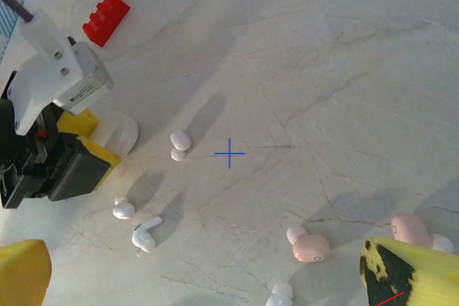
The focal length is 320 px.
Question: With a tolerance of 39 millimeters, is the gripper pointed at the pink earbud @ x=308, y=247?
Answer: no

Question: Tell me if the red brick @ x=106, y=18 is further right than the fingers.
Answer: no

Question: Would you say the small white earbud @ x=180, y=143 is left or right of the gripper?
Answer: left

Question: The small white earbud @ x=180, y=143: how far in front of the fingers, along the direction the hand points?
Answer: approx. 174 millimeters

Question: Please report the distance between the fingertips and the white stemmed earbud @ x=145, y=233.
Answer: approx. 189 millimeters

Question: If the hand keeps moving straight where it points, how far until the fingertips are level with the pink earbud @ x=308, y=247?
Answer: approx. 72 millimeters

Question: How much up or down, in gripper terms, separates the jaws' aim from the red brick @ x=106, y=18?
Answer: up: 33 millimeters

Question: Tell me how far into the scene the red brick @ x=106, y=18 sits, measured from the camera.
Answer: approx. 390 millimeters

